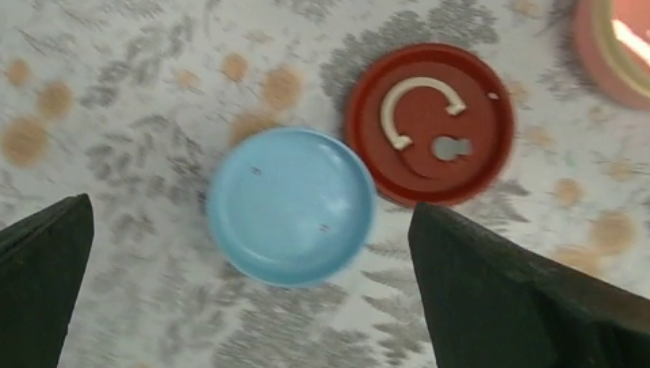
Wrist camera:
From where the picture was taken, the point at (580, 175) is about 16.8 inches away.
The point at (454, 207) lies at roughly 16.8 inches from the camera.
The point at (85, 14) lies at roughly 16.8 inches from the camera.
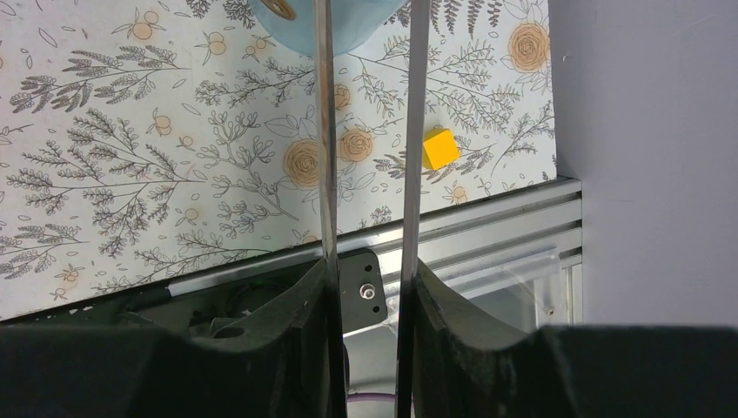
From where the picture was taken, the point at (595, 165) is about 13.9 inches away.
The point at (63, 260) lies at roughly 10.6 inches from the camera.
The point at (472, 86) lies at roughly 12.6 inches from the camera.
